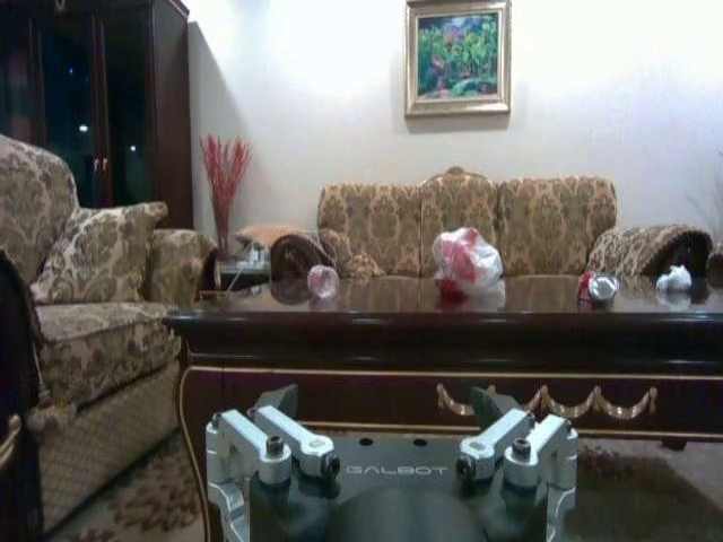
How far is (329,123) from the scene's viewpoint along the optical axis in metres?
2.96

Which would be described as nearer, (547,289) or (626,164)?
(547,289)

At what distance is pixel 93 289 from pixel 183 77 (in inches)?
80.21

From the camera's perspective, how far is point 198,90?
3078 mm

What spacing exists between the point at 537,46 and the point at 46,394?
316.4 cm

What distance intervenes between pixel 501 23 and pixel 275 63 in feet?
5.83

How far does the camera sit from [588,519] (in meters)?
1.06

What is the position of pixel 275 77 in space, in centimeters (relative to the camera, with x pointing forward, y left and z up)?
(299.4, 73.6, 119.6)

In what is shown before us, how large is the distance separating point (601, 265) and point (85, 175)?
11.905 feet

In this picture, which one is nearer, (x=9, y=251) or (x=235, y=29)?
(x=9, y=251)

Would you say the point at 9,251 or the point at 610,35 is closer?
the point at 9,251

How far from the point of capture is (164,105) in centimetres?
275.5

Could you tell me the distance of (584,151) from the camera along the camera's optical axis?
2.73 meters

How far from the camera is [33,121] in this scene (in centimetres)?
280.0

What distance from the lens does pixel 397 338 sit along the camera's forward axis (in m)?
0.79

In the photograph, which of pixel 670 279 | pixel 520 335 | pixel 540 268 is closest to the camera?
pixel 520 335

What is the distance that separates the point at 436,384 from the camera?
80.3cm

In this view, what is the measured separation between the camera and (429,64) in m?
2.84

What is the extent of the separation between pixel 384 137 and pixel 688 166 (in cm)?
222.4

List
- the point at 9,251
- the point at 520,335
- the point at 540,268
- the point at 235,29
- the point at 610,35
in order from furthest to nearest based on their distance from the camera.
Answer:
the point at 235,29, the point at 610,35, the point at 540,268, the point at 9,251, the point at 520,335

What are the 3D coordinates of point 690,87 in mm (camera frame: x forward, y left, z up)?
(2621, -2342, 994)

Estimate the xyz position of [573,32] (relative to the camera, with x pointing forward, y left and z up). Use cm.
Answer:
(270.6, -154.6, 133.7)

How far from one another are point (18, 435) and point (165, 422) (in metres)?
0.58
